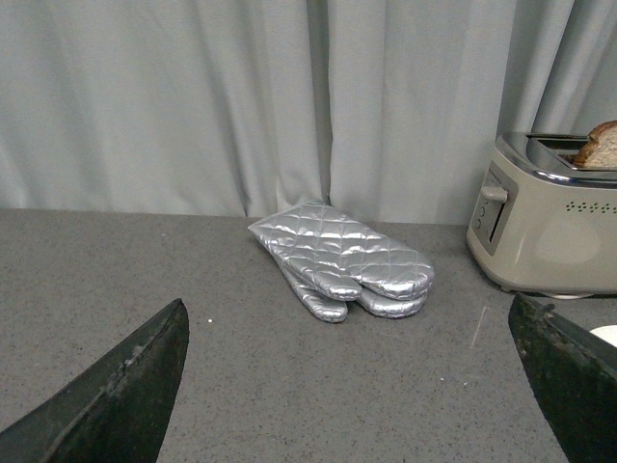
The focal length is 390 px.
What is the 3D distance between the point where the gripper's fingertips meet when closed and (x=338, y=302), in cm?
38.8

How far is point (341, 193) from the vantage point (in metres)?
0.65

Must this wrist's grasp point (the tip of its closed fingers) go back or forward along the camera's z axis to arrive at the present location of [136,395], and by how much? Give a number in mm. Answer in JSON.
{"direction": "back", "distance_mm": 29}

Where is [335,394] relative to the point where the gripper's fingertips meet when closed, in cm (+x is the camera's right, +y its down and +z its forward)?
(1.8, 14.3, 29.3)

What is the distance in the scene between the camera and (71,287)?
521 mm

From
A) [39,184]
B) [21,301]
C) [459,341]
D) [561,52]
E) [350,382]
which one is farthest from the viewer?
[39,184]

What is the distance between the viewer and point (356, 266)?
1.716 feet

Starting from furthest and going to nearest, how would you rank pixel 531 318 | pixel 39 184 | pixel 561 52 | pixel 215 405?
pixel 39 184 → pixel 561 52 → pixel 215 405 → pixel 531 318

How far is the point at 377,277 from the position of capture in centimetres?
49.3

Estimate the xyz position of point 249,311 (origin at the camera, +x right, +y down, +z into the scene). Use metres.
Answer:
(-0.076, 0.096, 0.498)

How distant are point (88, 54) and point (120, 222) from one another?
0.27 m

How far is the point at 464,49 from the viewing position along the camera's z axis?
530 mm

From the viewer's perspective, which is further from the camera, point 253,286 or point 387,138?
point 387,138

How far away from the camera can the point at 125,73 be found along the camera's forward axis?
568mm

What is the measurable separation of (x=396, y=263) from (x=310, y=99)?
27.4 cm

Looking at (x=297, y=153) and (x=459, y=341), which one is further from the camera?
(x=297, y=153)

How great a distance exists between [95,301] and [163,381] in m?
0.49

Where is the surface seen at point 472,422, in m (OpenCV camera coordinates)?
(0.160, 0.180, 0.370)

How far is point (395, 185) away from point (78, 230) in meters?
0.55

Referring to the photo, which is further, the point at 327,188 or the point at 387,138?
the point at 327,188

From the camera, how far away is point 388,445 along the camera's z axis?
0.35 meters

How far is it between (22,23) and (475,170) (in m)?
0.70

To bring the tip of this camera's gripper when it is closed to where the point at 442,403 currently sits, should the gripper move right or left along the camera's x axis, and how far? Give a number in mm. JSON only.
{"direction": "right", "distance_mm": 127}

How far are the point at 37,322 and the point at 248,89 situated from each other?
1.390 feet

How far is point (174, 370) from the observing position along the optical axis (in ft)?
0.29

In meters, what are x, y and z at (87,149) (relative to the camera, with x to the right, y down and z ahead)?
(-0.369, -0.145, 0.638)

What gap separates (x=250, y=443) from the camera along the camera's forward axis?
0.35m
